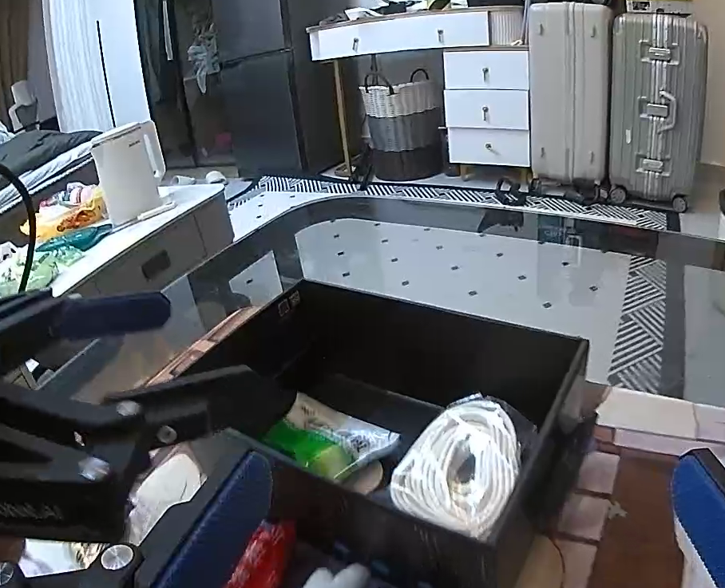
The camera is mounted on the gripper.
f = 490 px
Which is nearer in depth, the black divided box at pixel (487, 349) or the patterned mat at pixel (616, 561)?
The patterned mat, by the look of it.
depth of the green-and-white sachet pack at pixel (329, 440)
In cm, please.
Close to 26.0 centimeters.
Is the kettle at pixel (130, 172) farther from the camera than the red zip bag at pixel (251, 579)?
yes
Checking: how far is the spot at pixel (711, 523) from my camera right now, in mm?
Close to 68 millimeters.
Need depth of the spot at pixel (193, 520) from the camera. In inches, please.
Around 3.1 inches.
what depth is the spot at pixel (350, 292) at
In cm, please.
Depth: 28.2 centimeters.
